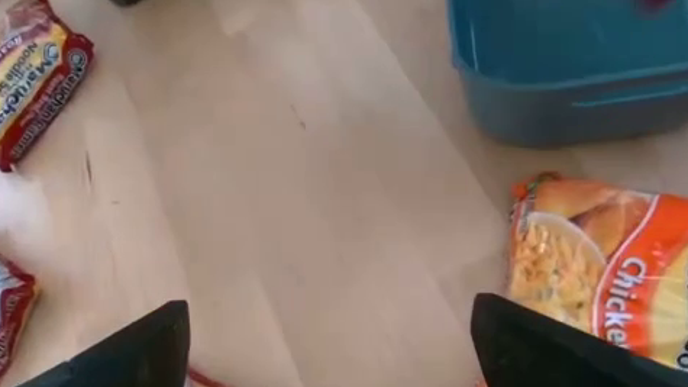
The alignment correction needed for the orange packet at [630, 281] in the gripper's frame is 14 cm right and 3 cm down.
